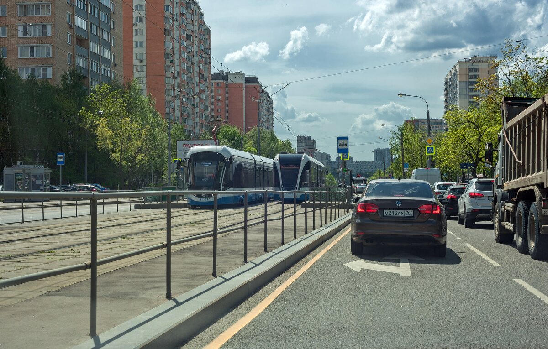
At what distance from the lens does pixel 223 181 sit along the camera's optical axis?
30.2 m

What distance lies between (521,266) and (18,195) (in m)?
8.46

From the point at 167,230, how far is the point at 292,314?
156cm

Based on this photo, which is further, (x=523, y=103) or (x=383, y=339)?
(x=523, y=103)

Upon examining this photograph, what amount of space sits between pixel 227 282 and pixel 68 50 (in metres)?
63.5

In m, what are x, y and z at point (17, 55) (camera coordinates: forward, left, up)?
(63.47, 27.70, 12.83)

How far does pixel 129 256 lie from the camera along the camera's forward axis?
529cm

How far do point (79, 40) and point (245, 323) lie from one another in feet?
226

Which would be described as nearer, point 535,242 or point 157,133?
point 535,242

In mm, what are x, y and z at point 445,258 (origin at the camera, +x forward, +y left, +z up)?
(10945, -3195, -1565)

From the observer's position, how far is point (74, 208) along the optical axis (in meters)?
4.55

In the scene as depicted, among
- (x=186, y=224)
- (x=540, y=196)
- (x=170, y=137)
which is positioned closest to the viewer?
(x=186, y=224)

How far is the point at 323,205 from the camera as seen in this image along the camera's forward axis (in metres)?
18.0

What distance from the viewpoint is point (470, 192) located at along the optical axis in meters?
18.9

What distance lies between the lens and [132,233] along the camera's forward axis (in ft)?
17.4

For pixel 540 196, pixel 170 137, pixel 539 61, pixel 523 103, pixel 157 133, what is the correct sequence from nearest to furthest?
pixel 540 196 < pixel 523 103 < pixel 539 61 < pixel 170 137 < pixel 157 133

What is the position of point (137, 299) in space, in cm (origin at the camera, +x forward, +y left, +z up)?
(587, 137, -125)

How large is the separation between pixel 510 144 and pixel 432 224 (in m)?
3.35

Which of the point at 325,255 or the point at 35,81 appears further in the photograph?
the point at 35,81

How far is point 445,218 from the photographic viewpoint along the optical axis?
35.7 ft

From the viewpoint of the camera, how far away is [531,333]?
525 cm

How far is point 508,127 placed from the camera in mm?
12781

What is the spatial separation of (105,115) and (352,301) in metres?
55.5
